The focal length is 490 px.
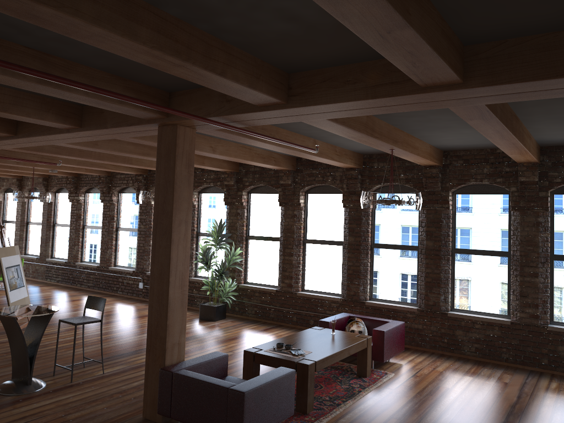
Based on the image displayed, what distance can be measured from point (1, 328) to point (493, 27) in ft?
30.0

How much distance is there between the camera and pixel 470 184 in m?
8.09

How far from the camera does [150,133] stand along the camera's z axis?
227 inches

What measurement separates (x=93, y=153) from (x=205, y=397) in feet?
20.4

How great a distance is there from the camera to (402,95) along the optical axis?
12.0ft

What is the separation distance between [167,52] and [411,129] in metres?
4.26

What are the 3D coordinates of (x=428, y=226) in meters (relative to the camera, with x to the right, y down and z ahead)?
(2.51, 0.65, 8.38)

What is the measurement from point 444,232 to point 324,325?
2.63 metres

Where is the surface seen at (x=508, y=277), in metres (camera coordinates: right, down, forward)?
(3.61, 1.42, 7.79)

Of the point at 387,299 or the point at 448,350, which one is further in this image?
the point at 387,299

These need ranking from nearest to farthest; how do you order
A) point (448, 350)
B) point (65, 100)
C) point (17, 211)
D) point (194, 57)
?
point (194, 57) → point (65, 100) → point (448, 350) → point (17, 211)

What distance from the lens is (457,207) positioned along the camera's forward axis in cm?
832

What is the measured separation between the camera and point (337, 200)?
9.60 metres

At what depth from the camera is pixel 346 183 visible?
29.9 feet

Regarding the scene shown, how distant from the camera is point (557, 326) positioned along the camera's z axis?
7.24m

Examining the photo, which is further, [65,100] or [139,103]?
[65,100]

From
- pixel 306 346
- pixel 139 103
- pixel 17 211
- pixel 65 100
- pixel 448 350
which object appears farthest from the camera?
pixel 17 211

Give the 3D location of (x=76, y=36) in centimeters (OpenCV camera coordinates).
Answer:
(-118, -87, 280)

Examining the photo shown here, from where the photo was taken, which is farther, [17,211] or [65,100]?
[17,211]

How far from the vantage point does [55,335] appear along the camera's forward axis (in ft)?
27.4

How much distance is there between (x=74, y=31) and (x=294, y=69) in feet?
6.24

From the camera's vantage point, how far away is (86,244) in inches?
544

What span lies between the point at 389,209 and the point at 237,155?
280 cm
